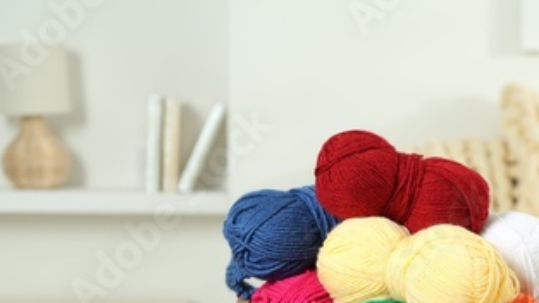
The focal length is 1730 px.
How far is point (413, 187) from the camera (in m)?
1.591
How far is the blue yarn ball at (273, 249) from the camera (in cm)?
159.4
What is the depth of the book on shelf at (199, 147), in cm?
316.0
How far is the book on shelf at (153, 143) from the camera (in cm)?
314.6
